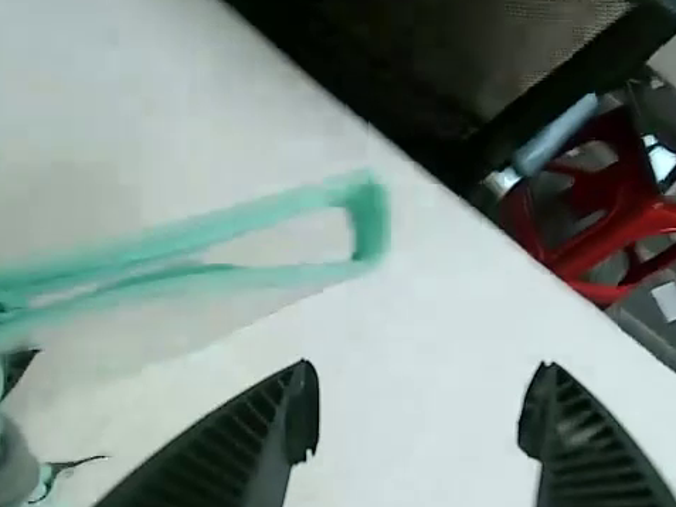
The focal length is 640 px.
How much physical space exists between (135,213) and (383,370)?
0.603ft

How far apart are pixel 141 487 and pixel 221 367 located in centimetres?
27.7

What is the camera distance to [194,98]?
0.426 m

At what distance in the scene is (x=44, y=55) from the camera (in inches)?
15.40

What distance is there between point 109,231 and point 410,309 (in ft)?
0.673

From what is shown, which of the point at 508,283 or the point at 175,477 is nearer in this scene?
the point at 175,477

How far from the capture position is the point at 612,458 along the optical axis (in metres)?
0.099

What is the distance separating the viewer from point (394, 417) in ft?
1.346

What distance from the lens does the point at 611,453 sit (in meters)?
0.101

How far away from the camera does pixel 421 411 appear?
16.60 inches

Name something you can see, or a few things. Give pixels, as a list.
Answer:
- pouch (177, 258)

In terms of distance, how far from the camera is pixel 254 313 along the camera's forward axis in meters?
0.387

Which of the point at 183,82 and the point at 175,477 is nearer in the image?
the point at 175,477

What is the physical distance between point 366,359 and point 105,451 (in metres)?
0.168

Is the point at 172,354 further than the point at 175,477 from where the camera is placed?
Yes

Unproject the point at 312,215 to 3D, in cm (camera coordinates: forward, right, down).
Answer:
(43.5, -1.7, -2.5)

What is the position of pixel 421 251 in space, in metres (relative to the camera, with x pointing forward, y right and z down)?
(0.473, 0.062, -0.002)

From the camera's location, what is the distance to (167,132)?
40.7 cm
